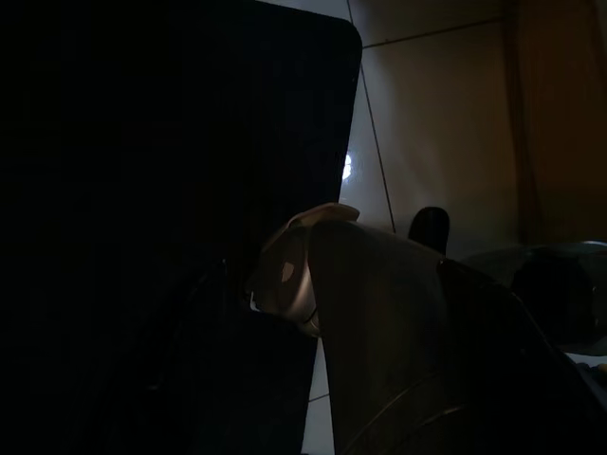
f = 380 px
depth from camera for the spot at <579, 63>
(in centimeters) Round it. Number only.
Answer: 41
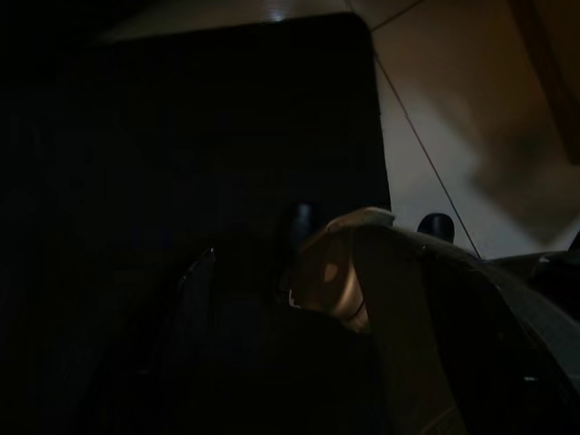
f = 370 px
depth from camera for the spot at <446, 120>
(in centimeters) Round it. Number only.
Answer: 65
